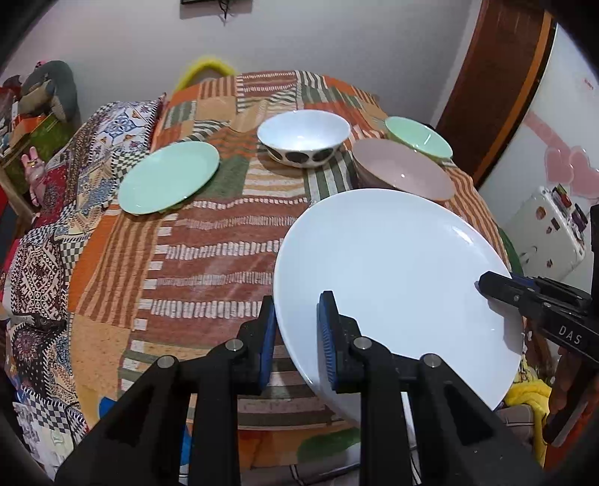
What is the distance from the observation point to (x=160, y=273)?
222 mm

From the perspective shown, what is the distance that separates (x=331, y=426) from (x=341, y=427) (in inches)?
0.43

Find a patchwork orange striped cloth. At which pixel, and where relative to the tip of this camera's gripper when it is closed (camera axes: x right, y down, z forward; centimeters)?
(210, 262), offset (-9.6, -1.3, 10.1)

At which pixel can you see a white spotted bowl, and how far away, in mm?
[303, 137], 371 mm

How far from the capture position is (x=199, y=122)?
0.484 meters

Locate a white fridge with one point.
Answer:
[550,232]

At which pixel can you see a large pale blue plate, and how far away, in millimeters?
[393,284], 144 millimeters

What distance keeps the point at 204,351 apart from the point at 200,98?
2.204 ft

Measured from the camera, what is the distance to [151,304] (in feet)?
0.650

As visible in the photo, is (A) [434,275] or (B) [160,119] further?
(B) [160,119]

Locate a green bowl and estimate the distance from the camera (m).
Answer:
(419, 137), 0.395 m

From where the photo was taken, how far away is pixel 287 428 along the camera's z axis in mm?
133

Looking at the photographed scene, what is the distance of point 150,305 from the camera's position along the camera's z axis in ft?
0.648

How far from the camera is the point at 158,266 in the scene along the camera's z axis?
22.7cm

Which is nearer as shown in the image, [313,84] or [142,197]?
[142,197]

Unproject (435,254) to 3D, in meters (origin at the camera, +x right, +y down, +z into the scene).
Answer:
(0.108, 0.010, 0.160)

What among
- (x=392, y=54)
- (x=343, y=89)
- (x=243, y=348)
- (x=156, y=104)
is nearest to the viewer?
(x=243, y=348)

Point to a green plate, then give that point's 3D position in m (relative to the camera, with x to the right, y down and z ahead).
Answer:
(169,178), at (-0.212, -0.103, 0.319)

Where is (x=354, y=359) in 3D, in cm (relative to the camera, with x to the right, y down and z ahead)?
(1.9, 4.1, 7.0)

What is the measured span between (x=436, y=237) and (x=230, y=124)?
1.412 ft

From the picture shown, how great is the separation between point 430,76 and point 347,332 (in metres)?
2.316

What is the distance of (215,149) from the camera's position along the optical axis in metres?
0.336

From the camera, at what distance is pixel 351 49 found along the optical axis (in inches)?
44.48
